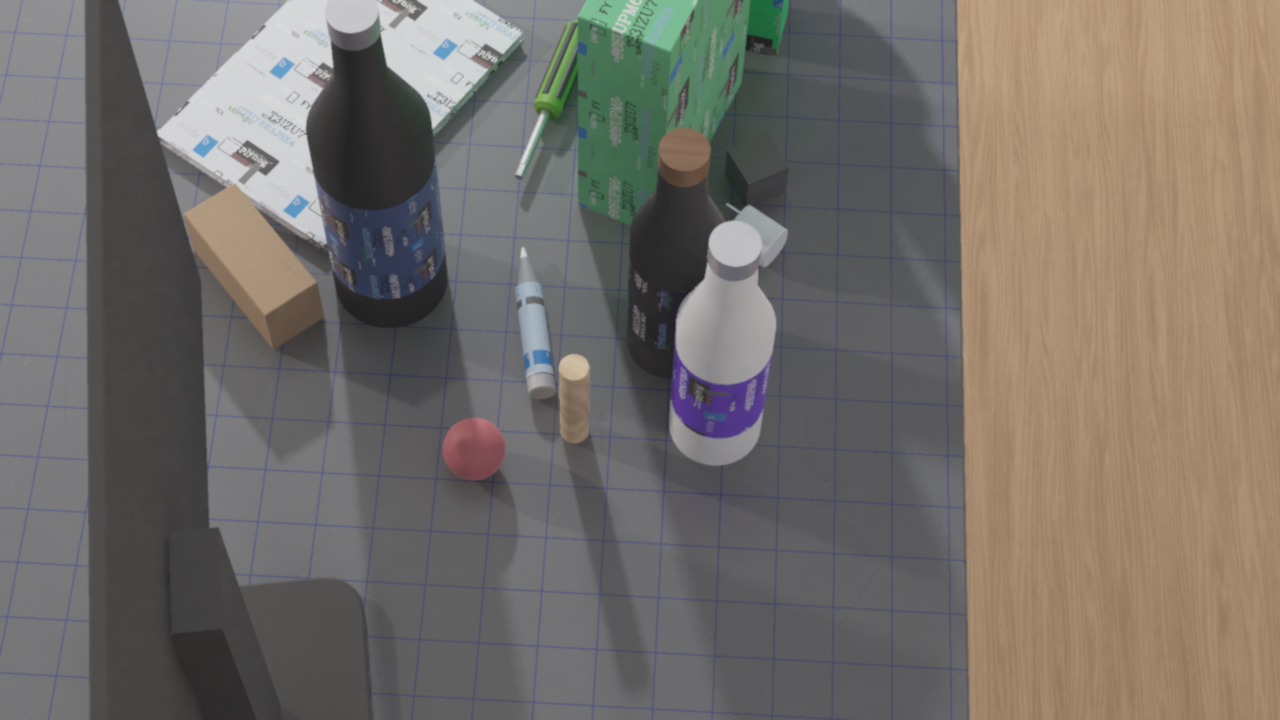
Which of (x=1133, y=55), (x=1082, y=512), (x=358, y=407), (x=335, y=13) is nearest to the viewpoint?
(x=335, y=13)

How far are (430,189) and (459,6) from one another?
0.27 metres

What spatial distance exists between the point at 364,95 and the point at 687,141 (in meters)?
0.19

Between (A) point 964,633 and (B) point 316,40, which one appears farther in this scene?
(B) point 316,40

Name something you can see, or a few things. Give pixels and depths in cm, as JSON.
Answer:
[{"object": "bottle", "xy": [723, 352], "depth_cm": 136.6}]

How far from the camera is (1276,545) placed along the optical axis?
2.27m

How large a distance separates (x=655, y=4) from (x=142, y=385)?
43.5cm

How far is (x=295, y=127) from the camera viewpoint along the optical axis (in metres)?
1.60

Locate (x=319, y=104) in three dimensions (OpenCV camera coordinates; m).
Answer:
(-0.190, -0.152, 1.367)

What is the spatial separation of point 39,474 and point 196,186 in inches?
9.20

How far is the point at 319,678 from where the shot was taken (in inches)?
55.55

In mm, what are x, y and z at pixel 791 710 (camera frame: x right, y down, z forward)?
(93, 216, 1419)

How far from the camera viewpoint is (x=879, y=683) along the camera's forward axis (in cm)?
142.8

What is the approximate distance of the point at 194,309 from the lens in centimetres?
137.6

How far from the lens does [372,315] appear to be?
5.001ft

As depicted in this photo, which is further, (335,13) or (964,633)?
(964,633)

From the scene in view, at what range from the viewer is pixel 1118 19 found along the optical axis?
2566 millimetres

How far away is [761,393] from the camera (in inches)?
56.42
